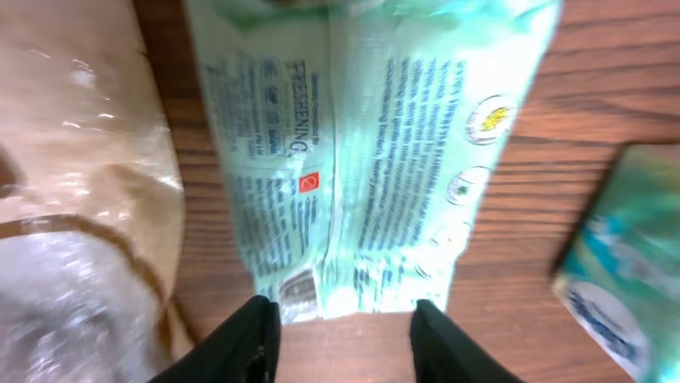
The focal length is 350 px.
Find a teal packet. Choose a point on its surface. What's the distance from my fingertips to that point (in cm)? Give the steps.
Where the fingertips would meet: pixel (337, 314), depth ≈ 9.5 cm
Teal packet: pixel (617, 281), depth ≈ 12.2 cm
Ahead = object depth − fingertip depth = 12.2 − 9.5 = 2.7 cm
Right of the fingertips ≈ 10.0 cm
Down from the fingertips ≈ -0.2 cm
Total distance = √(ahead² + right² + down²) = √(2.7² + 10.0² + (-0.2)²) = 10.4 cm
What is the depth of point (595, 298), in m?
0.132
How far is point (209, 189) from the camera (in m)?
0.117
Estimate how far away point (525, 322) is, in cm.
17.7
